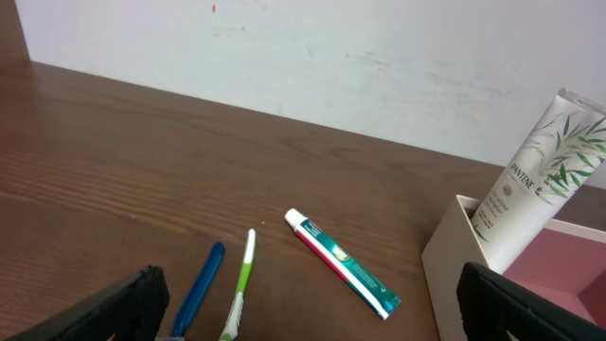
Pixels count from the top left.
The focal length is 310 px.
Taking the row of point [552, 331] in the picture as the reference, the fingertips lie above it.
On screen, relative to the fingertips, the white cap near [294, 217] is higher.
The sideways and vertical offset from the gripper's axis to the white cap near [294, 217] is 13 millimetres to the left and 124 millimetres down.
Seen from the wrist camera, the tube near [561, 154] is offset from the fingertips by 191 millimetres to the right.
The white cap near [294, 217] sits 248 millimetres from the gripper's fingertips.
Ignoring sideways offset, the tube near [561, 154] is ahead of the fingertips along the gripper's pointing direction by 139 millimetres.
